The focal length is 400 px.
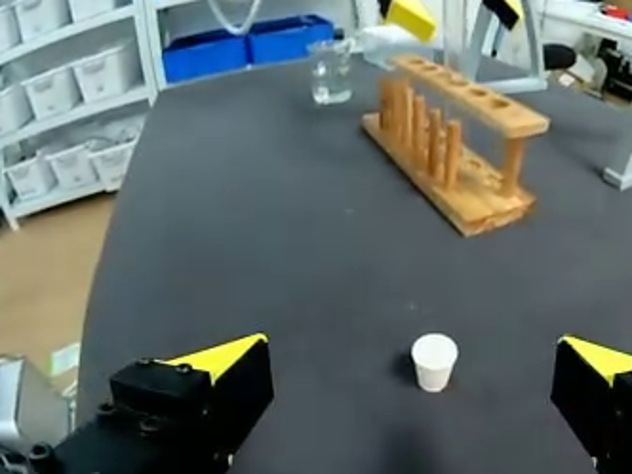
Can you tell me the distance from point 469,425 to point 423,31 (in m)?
0.259

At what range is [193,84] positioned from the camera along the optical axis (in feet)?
2.549

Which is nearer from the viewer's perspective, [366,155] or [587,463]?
[587,463]

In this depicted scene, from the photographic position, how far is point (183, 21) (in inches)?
82.30

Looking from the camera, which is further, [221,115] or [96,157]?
[96,157]

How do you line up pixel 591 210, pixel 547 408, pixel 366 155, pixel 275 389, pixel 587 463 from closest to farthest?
pixel 587 463 < pixel 547 408 < pixel 275 389 < pixel 591 210 < pixel 366 155

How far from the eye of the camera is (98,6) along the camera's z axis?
1515 mm

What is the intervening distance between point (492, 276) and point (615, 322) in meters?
0.090

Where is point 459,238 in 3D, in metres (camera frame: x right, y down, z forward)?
(0.106, 0.002, 0.285)

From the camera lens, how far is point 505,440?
0.160 m

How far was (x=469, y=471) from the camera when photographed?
0.501 feet

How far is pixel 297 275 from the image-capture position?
28.1 cm

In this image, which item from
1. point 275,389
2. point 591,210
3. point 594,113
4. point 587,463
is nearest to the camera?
point 587,463

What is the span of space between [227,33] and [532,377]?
2.368 meters

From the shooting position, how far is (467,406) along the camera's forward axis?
180 millimetres

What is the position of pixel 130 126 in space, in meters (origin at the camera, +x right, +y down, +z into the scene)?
(-1.057, -0.564, 2.003)

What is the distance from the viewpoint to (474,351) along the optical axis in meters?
0.206

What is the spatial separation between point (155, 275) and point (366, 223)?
176 millimetres

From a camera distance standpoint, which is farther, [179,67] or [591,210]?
[179,67]

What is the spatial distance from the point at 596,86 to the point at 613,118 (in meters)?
2.835

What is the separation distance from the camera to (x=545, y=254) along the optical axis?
0.254m

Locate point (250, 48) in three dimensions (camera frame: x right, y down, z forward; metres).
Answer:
(-0.351, -0.874, 1.758)

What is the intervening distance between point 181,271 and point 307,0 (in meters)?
2.374
